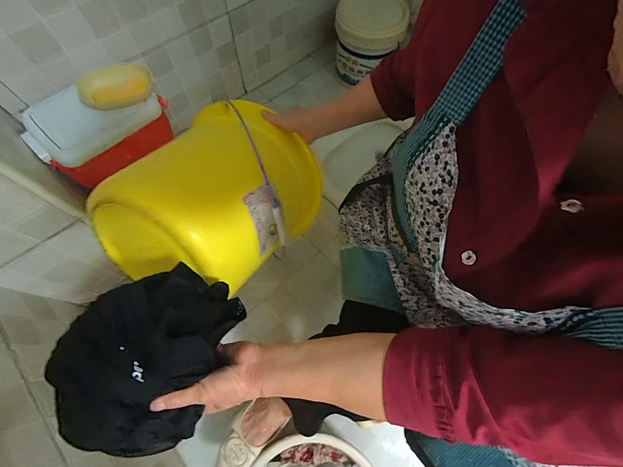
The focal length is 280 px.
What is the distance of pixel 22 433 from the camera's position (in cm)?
39.1

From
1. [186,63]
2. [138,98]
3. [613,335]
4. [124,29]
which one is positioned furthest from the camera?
[186,63]

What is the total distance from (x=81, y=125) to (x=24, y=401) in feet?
1.70

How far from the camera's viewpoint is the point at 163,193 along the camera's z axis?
0.45 m

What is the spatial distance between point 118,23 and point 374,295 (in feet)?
2.94

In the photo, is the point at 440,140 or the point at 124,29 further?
the point at 124,29

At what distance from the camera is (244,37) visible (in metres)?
0.99

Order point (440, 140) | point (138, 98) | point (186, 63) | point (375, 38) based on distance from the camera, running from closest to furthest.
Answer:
1. point (440, 140)
2. point (138, 98)
3. point (186, 63)
4. point (375, 38)

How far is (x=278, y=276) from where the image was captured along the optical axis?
0.84 meters

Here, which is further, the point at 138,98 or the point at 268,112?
the point at 138,98

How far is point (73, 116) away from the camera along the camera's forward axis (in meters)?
0.59

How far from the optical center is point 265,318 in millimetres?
790

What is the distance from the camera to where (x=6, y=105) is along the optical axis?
2.156 feet

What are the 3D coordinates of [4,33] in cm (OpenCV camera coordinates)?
(-63.4, -41.2, 57.9)

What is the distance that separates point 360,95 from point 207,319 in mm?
408

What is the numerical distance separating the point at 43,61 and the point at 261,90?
0.65 metres

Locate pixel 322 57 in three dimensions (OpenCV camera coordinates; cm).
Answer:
(4.9, -78.5, 125.1)

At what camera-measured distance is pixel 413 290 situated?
366 mm

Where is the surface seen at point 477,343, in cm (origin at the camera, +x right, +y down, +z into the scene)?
(14.5, 9.6, 24.4)

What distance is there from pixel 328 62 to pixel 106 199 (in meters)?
1.17

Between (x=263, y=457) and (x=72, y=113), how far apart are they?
0.81 metres

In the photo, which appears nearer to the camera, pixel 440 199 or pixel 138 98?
pixel 440 199

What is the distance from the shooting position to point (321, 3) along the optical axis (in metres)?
1.13
